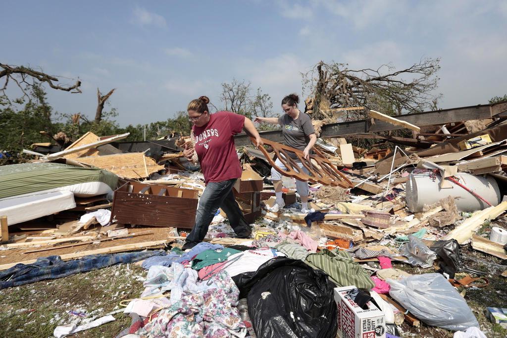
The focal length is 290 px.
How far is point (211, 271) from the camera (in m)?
3.02
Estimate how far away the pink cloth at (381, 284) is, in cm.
288.5
